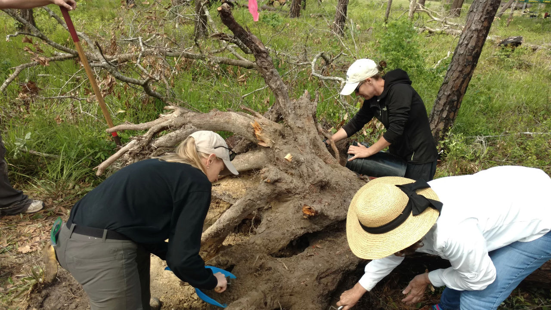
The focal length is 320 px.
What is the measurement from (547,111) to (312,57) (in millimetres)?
3487

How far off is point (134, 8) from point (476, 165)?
6749 millimetres

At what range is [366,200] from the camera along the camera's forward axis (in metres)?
1.49

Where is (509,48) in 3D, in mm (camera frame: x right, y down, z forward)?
(4953, -2269, 6812)

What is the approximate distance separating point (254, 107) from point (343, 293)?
299 centimetres

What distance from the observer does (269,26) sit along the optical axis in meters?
7.70

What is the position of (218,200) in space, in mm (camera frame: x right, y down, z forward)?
(-584, 466, 3262)

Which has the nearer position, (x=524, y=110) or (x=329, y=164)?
(x=329, y=164)

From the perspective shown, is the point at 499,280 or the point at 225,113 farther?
the point at 225,113

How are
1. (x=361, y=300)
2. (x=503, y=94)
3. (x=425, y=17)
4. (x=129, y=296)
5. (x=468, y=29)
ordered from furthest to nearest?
(x=425, y=17)
(x=503, y=94)
(x=468, y=29)
(x=361, y=300)
(x=129, y=296)

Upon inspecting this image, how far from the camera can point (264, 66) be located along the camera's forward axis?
2945 mm

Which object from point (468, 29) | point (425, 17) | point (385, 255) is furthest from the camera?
point (425, 17)

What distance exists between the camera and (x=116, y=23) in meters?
5.30

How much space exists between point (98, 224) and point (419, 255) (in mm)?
2021

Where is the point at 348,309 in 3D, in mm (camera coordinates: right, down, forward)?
(427, 910, 1890)

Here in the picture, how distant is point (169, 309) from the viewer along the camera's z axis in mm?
2295

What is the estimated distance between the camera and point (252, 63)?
4.84m

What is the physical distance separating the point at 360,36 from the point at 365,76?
4.62 m

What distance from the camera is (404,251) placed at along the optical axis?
5.36ft

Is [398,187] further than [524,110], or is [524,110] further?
[524,110]

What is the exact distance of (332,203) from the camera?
2.52m

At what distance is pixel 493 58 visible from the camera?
22.0 ft

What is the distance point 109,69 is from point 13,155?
1349mm
